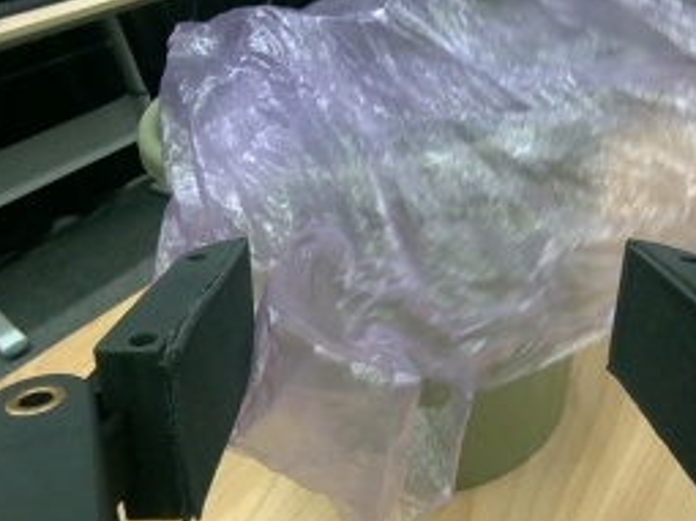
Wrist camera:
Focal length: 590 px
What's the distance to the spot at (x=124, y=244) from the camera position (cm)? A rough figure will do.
199 centimetres.
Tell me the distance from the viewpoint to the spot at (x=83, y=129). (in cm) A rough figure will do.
199 centimetres.
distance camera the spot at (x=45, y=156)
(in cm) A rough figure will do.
191 centimetres.
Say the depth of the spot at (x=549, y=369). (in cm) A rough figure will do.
29 centimetres.
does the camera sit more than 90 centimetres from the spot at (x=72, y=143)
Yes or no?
Yes.
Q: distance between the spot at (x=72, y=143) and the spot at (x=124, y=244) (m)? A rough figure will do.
0.36 metres.
